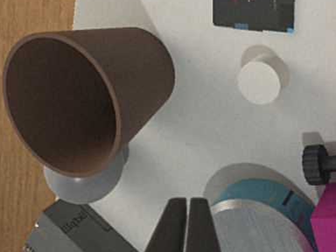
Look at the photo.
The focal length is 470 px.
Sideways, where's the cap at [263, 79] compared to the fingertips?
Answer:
Right 3.3 centimetres.
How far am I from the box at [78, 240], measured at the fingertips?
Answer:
28.3 centimetres.
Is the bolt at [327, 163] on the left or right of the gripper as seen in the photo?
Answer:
Right.
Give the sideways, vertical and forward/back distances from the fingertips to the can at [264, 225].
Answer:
Right 3.4 centimetres / down 11.6 centimetres / forward 12.0 centimetres.
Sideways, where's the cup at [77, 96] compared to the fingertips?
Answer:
Left 9.3 centimetres.
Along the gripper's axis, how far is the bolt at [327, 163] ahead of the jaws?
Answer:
12.8 centimetres.
